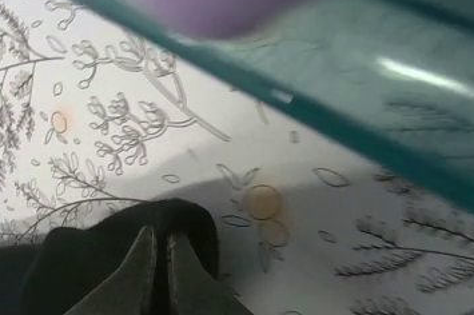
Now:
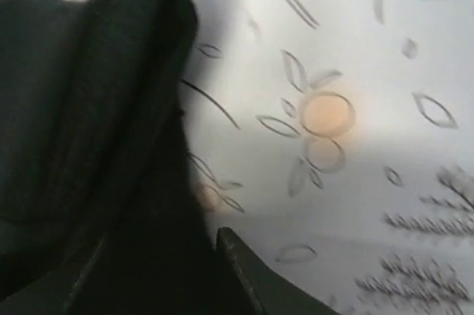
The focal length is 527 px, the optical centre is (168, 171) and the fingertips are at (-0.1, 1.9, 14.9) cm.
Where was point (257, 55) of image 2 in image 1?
[201, 172]
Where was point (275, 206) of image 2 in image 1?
[258, 284]
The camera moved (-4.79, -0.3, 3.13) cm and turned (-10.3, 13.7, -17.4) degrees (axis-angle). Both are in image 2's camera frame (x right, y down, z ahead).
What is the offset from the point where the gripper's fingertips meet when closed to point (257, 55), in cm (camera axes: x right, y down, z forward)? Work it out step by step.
In image 1: (201, 172)
Lens distortion: small
Without the rotation = (201, 172) rotated by (10.3, -13.7, 17.4) degrees = (88, 67)
Shift in x = 88 - 257 = -169 px
Pixels from centre = 88 - 168 = -80 px
Depth = (focal length * move right - pixels from centre * move ahead) / shift = (527 * (-4.79) - (-80) * 3.13) / (-169) = (-2524.33 - (-250.4)) / (-169) = -2273.93 / (-169) = 13.5 cm
Right of the camera = (x - centre x) * depth / focal length = (257 - 168) * 13.5 / 527 = 2.3 cm
Down from the camera = (y - centre y) * depth / focal length = (55 - 171) * 13.5 / 527 = -3.0 cm
From the fingertips = (right, down, depth) - fingertips = (2.3, -3.0, 13.5) - (-0.1, 1.9, 14.9) = (2.4, -4.9, -1.4) cm
If I closed now, would that point be between the fingertips? no
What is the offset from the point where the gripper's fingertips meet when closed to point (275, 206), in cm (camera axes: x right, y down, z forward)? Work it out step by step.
In image 1: (258, 284)
Lens distortion: small
Without the rotation = (258, 284) rotated by (10.3, -13.7, 17.4) degrees = (109, 190)
Shift in x = 109 - 275 = -166 px
Pixels from centre = 109 - 168 = -59 px
Depth = (focal length * move right - pixels from centre * move ahead) / shift = (527 * (-4.79) - (-59) * 3.13) / (-166) = (-2524.33 - (-184.67)) / (-166) = -2339.66 / (-166) = 14.1 cm
Right of the camera = (x - centre x) * depth / focal length = (275 - 168) * 14.1 / 527 = 2.9 cm
Down from the camera = (y - centre y) * depth / focal length = (206 - 171) * 14.1 / 527 = 0.9 cm
From the fingertips = (right, down, depth) - fingertips = (2.9, 0.9, 14.1) - (-0.1, 1.9, 14.9) = (3.0, -1.0, -0.8) cm
If I closed now, would that point be between the fingertips? maybe
